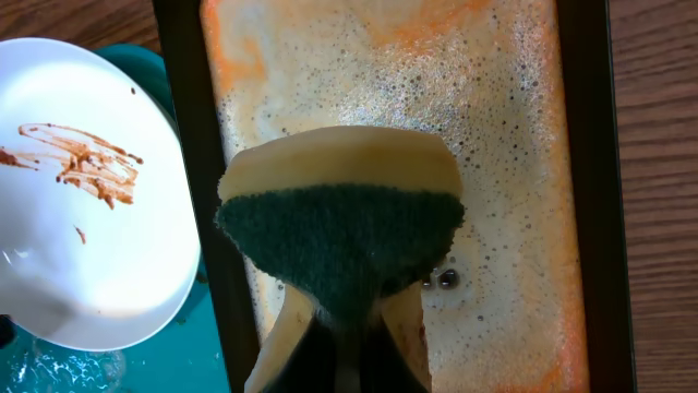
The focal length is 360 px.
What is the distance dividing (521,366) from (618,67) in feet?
0.509

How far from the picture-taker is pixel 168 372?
0.780 ft

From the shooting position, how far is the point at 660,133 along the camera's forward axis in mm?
167

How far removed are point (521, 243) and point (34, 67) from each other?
0.293m

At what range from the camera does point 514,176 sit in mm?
170

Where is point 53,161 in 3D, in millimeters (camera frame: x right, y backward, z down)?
(-190, -228, -22)

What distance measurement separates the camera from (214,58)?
7.57 inches

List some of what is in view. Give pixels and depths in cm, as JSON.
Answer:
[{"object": "orange tray", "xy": [479, 131], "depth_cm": 17.1}, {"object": "yellow-and-green sponge", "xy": [340, 225], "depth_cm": 7.5}]

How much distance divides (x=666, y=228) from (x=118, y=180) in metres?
0.306

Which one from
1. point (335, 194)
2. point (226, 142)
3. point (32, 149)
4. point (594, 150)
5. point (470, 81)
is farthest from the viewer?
point (32, 149)

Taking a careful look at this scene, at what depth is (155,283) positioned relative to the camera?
0.229 meters

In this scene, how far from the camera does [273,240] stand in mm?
77

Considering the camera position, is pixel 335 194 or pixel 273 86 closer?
pixel 335 194

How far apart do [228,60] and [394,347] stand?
0.175 metres

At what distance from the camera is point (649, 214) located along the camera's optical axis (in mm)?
172

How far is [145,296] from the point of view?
23.1cm

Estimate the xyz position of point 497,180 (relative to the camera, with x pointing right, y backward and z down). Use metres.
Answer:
(0.074, -0.172, -0.007)

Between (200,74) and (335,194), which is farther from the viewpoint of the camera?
(200,74)
